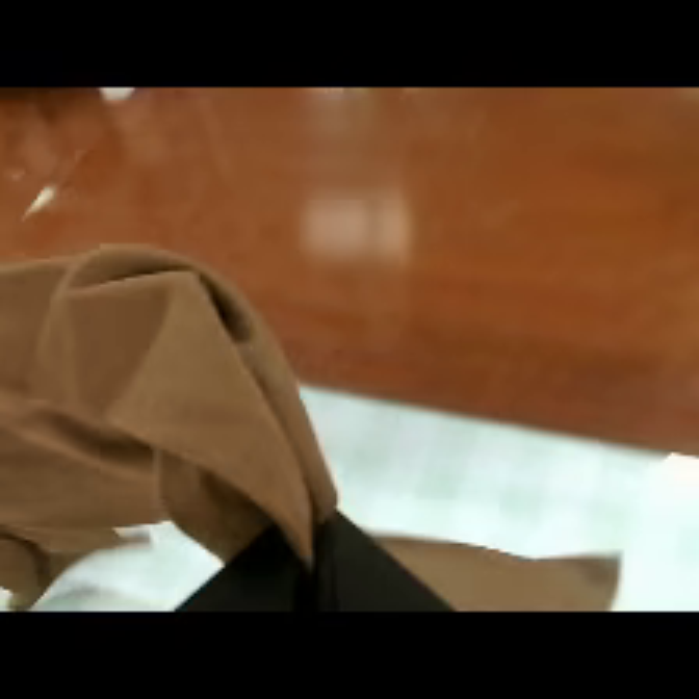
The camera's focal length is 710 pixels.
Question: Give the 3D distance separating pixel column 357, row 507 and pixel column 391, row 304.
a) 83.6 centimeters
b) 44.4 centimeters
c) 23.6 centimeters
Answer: c)

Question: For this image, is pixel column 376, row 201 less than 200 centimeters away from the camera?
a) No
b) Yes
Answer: b)

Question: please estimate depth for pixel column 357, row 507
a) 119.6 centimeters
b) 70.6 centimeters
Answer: b)

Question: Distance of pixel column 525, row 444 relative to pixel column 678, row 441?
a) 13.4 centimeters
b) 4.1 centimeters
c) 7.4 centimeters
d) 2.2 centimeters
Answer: a)

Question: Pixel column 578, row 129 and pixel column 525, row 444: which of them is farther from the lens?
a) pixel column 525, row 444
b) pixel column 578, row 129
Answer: b)

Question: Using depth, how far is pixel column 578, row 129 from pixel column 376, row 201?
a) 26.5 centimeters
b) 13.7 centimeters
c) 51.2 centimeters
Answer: a)

